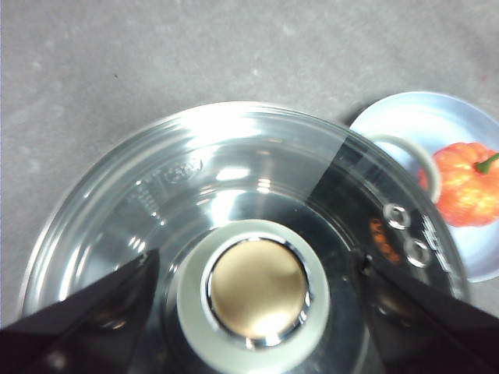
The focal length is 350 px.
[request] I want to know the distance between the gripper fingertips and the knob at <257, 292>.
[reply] 1.6cm
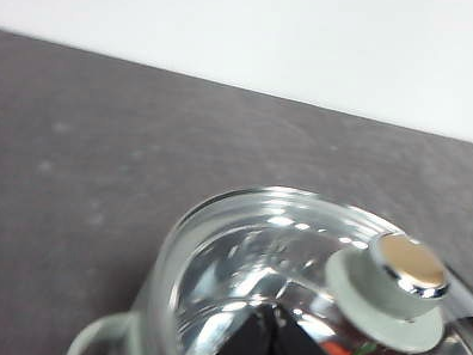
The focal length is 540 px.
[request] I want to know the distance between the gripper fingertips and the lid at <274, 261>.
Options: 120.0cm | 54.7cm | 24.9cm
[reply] 24.9cm
